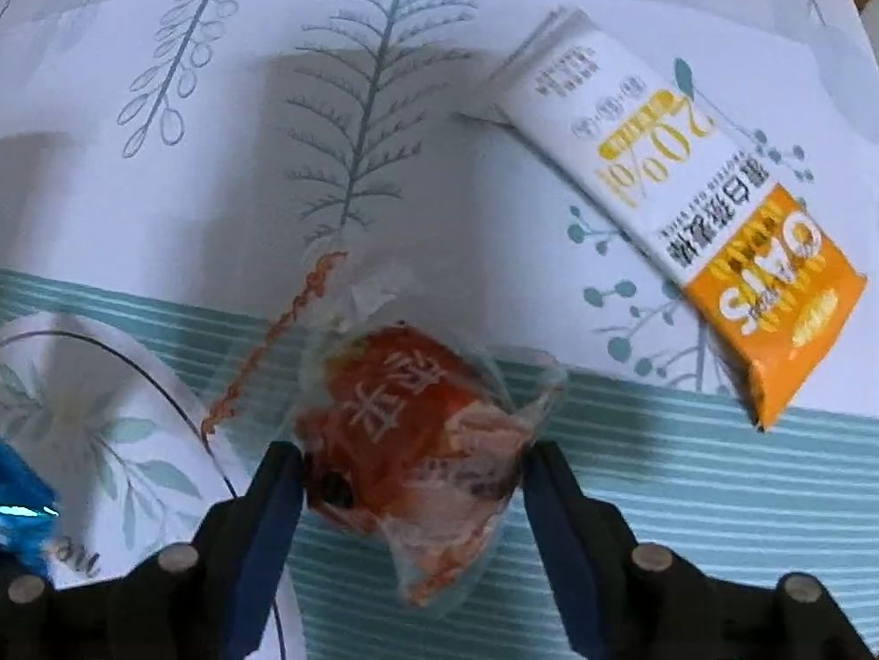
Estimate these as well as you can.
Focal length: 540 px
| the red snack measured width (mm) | 50 |
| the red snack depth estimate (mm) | 104 |
